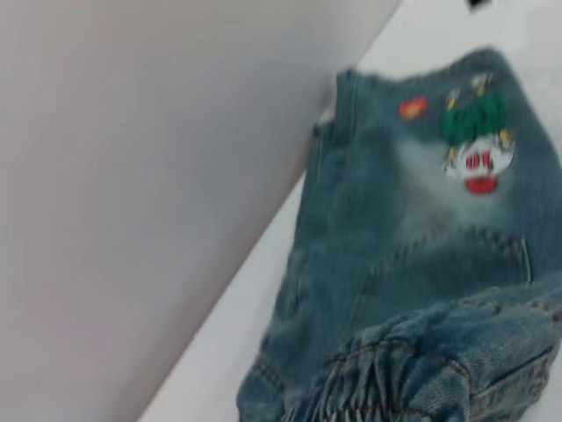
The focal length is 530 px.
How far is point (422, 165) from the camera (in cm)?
48.1
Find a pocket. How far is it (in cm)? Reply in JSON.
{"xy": [451, 263], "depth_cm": 40.1}
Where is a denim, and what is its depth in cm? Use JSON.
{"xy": [430, 210], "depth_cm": 44.0}
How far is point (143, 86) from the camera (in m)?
0.369
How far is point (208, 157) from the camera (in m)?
0.432
